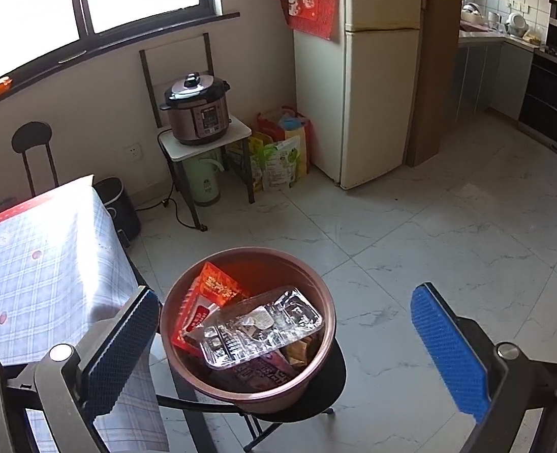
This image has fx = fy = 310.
Find a cooker and give the pixel.
x=197, y=108
Where in the image do you see a fridge, and how far from the camera (in centimetres)?
x=379, y=62, 123.1 cm
nearer the camera? the spot at x=260, y=379 or the spot at x=217, y=405
It looks like the spot at x=260, y=379 is nearer.
Is a black stool in the frame?
yes
What's the distance from my viewpoint to the bin @ x=252, y=373?
About 46.0 cm from the camera.
I want to know how far the spot at x=204, y=210 is from the camera.
165.8 cm, roughly.
